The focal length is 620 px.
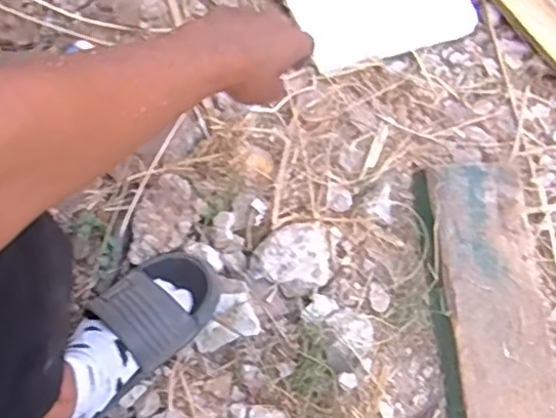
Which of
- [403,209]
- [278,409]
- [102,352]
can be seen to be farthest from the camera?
[403,209]

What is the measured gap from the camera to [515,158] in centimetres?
80.8

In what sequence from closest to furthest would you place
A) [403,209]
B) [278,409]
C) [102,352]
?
1. [102,352]
2. [278,409]
3. [403,209]

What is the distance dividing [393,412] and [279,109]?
0.399m

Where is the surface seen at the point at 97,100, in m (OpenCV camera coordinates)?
(-0.085, -0.051, 0.289)

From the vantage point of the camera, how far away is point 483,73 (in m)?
0.849

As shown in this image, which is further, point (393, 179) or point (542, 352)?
point (393, 179)

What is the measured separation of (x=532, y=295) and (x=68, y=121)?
59.2 cm

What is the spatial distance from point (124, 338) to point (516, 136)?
55.2 cm

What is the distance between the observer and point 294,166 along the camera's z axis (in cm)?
77.4

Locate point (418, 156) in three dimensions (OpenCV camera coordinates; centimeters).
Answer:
(17.8, -6.7, 80.4)

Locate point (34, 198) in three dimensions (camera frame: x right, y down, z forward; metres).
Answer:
(-0.107, -0.005, 0.265)

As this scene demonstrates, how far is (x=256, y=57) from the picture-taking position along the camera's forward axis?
0.441 metres

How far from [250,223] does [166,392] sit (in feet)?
0.720

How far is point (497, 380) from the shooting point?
67.4 cm

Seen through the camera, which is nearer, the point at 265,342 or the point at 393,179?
the point at 265,342

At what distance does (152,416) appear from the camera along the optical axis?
0.683m

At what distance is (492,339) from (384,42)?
40.9 cm

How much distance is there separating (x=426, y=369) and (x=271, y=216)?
0.252 m

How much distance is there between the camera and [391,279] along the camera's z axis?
731 mm

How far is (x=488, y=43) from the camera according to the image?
0.862 meters

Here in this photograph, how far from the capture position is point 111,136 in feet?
1.005
